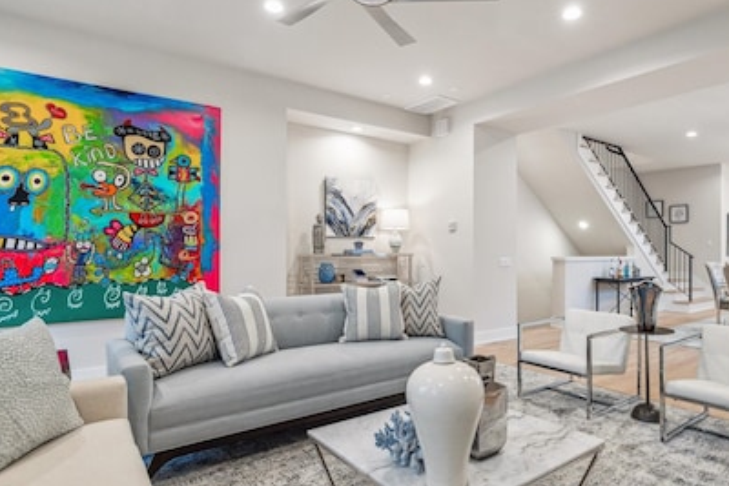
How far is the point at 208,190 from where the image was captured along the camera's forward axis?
4.95m

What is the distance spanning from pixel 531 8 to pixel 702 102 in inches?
135

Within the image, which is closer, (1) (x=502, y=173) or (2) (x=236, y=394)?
(2) (x=236, y=394)

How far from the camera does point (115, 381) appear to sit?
7.48ft

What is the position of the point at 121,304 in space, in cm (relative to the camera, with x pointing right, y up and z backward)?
(-205, -55, -460)

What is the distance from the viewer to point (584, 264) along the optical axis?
7.19 m

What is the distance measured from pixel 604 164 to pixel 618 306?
257 centimetres

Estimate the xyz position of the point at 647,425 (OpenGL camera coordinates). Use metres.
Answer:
(1.81, -1.16, -2.87)

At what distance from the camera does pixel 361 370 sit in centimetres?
308

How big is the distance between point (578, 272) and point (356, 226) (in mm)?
3507

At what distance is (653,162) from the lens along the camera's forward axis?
29.7 ft

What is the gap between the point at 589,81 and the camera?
4.41 metres

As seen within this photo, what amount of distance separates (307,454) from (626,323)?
228cm

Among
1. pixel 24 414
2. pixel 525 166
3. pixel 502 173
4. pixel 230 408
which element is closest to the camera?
pixel 24 414

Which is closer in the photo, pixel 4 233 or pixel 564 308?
pixel 4 233

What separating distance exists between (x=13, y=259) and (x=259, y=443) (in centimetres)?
258

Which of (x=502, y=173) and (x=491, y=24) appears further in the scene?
(x=502, y=173)

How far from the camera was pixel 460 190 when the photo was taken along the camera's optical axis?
5.92m

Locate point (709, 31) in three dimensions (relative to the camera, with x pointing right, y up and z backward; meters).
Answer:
(2.64, 1.62, -3.49)

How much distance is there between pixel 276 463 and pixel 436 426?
4.84 ft

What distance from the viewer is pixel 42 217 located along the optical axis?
14.1 ft

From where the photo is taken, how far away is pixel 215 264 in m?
4.97

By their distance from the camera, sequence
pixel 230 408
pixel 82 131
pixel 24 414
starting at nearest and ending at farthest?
pixel 24 414 < pixel 230 408 < pixel 82 131
